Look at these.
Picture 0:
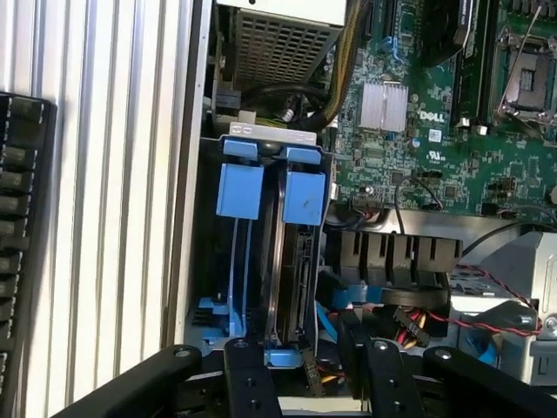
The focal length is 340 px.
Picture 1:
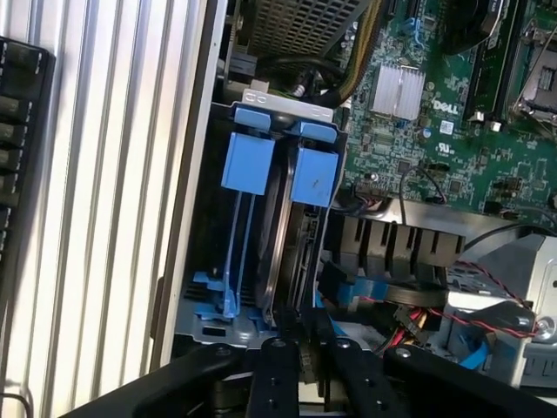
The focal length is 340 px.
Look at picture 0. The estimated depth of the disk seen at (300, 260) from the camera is 7.3in.
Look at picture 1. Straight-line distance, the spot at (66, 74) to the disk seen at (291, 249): 10.0in.
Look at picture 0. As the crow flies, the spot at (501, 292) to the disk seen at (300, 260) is 7.8in.
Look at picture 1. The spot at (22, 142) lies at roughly 10.4in from the camera.
